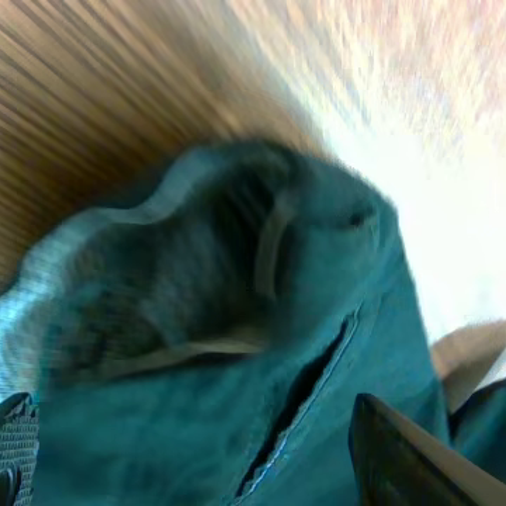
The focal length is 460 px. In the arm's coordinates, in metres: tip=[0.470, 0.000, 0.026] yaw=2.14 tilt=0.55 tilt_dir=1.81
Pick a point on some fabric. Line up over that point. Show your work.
Fabric: pixel (204, 315)
Going straight down, the gripper lands at: (138, 331)
Error right in the picture: about 0.018 m
Error up in the picture: about -0.001 m
Picture right, in the arm's axes = (cos(yaw), sin(yaw)) = (cos(2.14), sin(2.14)) = (-0.539, 0.842)
Picture up, in the arm's axes = (-sin(yaw), cos(yaw)) = (-0.842, -0.539)
Move = error right * picture right + error up * picture up = 0.018 * (-0.539, 0.842) + (-0.001) * (-0.842, -0.539) = (-0.009, 0.016) m
New position = tip + move = (0.470, 0.000) + (-0.009, 0.016) = (0.461, 0.016) m
Distance to move = sqrt((-0.009)^2 + 0.016^2) = 0.018 m
Lined up to begin with (within 0.02 m)? 0.018 < 0.02, so yes
